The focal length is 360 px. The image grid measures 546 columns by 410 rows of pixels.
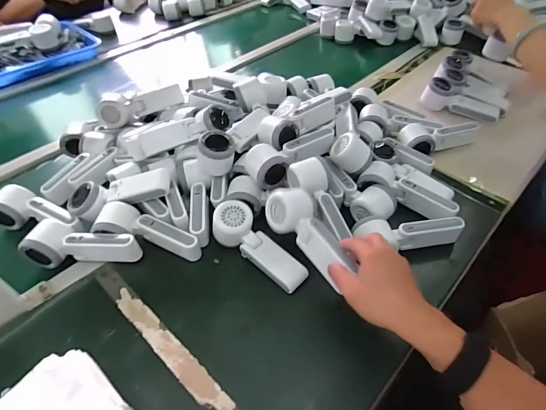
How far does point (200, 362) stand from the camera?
0.444 m

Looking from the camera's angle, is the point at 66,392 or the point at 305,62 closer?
the point at 66,392

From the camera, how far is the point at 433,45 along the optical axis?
96.2 cm

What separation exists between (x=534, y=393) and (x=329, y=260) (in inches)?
9.46

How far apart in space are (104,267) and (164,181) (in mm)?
152

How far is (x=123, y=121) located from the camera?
2.369 feet

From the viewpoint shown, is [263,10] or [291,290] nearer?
[291,290]

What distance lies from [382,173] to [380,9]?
2.198ft

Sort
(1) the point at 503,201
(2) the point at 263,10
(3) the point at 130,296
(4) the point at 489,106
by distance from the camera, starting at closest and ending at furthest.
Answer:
(3) the point at 130,296
(1) the point at 503,201
(4) the point at 489,106
(2) the point at 263,10

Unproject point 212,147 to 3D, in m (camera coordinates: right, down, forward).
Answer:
(-0.093, -0.091, 0.572)

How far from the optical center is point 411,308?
14.39 inches

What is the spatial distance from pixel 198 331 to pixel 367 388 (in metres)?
0.222

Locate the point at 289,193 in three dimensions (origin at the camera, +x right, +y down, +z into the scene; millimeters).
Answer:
(24, -16, 487)

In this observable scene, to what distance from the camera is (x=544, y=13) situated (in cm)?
100.8

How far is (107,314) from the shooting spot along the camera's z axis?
499mm

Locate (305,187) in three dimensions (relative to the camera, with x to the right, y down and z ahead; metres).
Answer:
(0.049, -0.026, 0.524)

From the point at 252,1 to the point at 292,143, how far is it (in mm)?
1016

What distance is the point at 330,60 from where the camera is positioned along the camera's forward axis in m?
1.156

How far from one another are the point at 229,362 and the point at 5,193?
45.1 cm

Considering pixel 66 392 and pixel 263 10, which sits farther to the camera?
pixel 263 10

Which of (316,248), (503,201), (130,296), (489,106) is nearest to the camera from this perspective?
(316,248)

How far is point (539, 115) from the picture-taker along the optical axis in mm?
703

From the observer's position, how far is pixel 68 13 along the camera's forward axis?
136.3 cm
